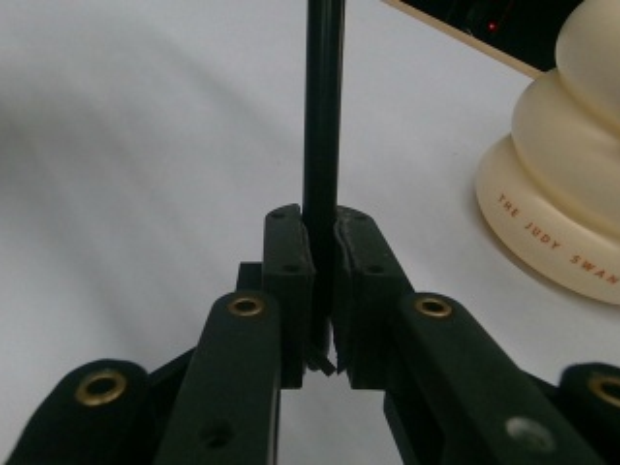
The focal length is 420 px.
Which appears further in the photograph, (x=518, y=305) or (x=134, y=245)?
(x=518, y=305)

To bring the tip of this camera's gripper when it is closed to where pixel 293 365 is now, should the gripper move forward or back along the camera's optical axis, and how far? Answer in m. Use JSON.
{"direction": "back", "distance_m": 0.036}

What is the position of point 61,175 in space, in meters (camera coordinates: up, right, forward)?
(0.023, -0.101, 0.163)

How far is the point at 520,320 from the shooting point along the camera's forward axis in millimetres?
167

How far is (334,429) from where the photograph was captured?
12.2cm

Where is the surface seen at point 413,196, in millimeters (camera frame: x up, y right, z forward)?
(17, 50, 208)

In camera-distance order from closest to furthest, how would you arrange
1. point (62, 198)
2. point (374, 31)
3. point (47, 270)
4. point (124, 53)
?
point (47, 270), point (62, 198), point (124, 53), point (374, 31)

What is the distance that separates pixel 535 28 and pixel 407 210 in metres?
1.76

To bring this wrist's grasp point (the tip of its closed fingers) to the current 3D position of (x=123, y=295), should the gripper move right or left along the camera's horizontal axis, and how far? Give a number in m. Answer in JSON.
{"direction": "left", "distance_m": 0.063}

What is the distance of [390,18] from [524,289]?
1.008ft

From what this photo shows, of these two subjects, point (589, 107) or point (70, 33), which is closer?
point (589, 107)

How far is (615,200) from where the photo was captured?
0.491 ft

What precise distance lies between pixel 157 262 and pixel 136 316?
0.02m

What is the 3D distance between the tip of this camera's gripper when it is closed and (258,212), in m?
0.07

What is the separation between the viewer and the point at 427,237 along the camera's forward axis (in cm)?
18.9

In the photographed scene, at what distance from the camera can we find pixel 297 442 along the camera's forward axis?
117mm

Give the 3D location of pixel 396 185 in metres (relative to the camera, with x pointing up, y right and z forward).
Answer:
(0.023, 0.042, 0.211)

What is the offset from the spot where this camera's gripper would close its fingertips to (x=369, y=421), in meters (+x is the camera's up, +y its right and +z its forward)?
(-0.047, 0.016, 0.013)

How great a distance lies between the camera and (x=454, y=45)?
1.250 feet

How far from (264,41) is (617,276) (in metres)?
0.25

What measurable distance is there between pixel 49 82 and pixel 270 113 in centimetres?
11.5

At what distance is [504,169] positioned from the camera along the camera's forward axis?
18.8cm

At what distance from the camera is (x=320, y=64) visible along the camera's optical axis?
8.0cm

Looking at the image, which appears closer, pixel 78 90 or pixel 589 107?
pixel 589 107

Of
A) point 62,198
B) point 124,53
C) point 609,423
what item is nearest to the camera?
point 609,423

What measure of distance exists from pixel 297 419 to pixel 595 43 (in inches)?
6.15

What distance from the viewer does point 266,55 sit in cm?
28.1
